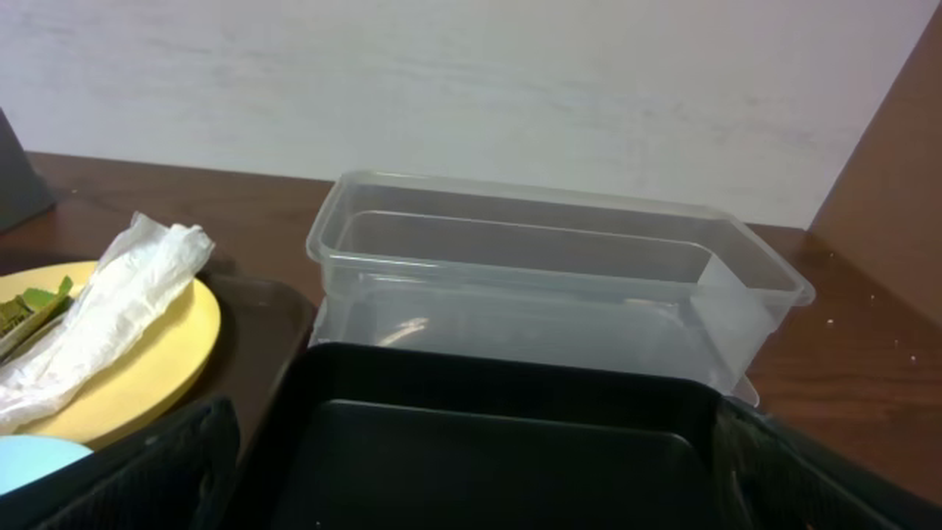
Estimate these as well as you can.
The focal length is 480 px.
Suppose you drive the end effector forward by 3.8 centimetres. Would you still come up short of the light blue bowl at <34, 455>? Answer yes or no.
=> Yes
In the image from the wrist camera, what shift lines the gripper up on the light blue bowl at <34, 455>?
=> 18.7 centimetres left; 9.0 centimetres down
